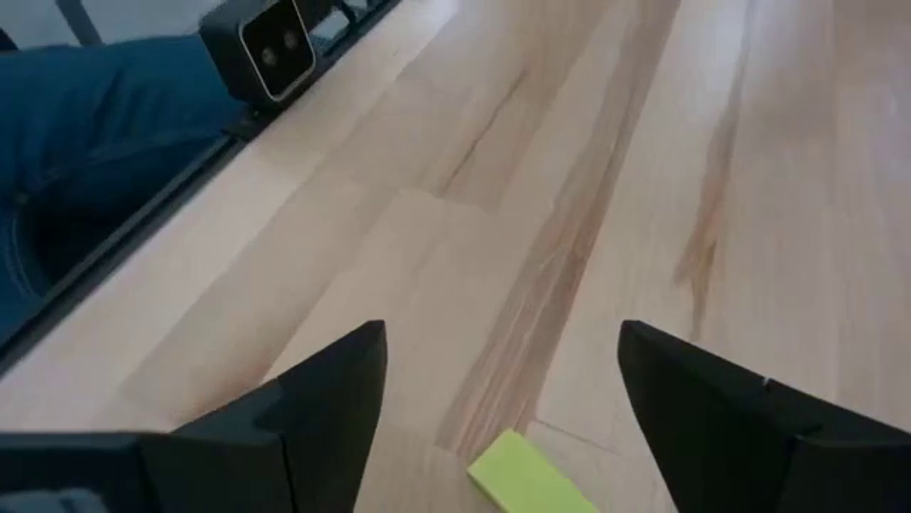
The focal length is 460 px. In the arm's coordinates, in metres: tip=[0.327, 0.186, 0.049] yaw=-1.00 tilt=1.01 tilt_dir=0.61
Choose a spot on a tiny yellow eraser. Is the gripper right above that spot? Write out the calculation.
Tiny yellow eraser: at (514, 472)
Going straight down, the gripper lands at: (499, 420)
Error right in the picture ≈ 0.004 m
Error up in the picture ≈ -0.017 m
Picture right, in the arm's axes = (cos(yaw), sin(yaw)) = (cos(-1.00), sin(-1.00)) = (0.540, -0.841)
Picture up, in the arm's axes = (-sin(yaw), cos(yaw)) = (0.841, 0.540)
Move = error right · picture right + error up · picture up = 0.004 · (0.540, -0.841) + (-0.017) · (0.841, 0.540) = (-0.012, -0.013) m
New position = tip + move = (0.327, 0.186) + (-0.012, -0.013) = (0.315, 0.173) m
Length of the move = √((-0.012)² + (-0.013)²) = 0.018 m
Lined up (within 0.02 m)? 0.018 < 0.02, so yes
